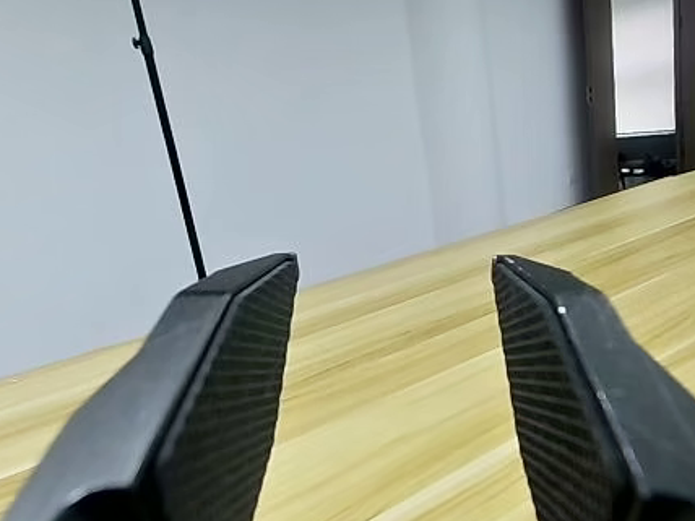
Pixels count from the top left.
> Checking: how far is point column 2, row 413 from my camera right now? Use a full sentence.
Along the camera's viewing axis, point column 2, row 413 is 65 centimeters out.
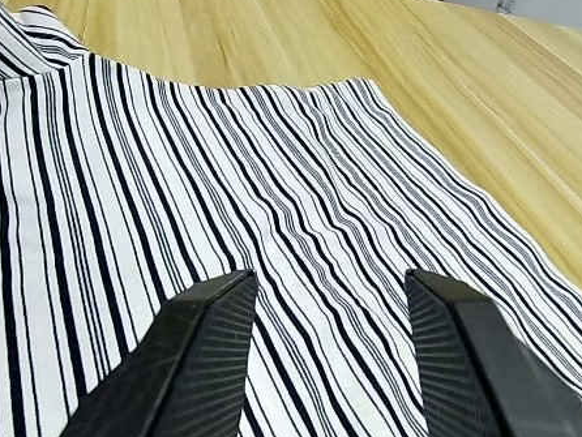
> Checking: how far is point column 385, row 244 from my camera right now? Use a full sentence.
Along the camera's viewing axis, point column 385, row 244 is 24 centimeters out.
